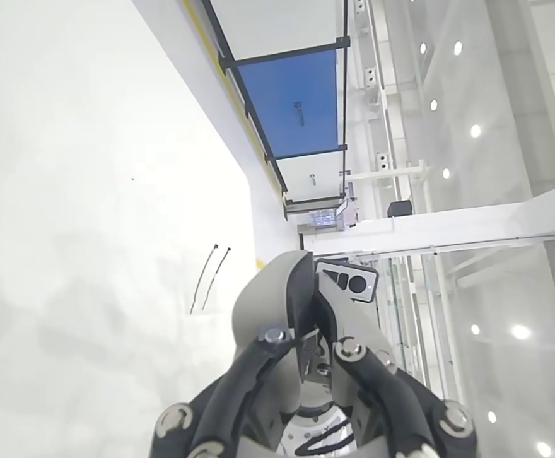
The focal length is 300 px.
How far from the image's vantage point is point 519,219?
8.535ft

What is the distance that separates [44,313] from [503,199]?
4117mm

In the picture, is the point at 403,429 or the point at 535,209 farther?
the point at 535,209

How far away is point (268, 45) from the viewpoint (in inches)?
87.39

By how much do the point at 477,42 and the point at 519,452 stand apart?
5.002 metres

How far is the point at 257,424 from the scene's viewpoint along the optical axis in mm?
75

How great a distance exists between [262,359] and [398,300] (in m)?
5.389

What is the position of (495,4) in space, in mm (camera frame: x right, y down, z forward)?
(2469, -2560, 3303)

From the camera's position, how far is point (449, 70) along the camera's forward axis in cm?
417.4

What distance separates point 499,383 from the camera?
3.153 m

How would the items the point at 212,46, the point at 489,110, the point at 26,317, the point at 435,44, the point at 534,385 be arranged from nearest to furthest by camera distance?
the point at 26,317
the point at 212,46
the point at 534,385
the point at 489,110
the point at 435,44

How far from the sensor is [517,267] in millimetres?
3009

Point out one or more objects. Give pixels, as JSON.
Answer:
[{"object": "zip tie", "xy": [205, 274]}]

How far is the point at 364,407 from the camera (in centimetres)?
7.2

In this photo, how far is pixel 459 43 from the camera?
154.09 inches

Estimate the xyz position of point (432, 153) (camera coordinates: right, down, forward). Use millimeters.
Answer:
(2486, -1213, 4575)

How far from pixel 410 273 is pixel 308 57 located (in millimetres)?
3889

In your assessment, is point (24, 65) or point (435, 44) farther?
point (435, 44)
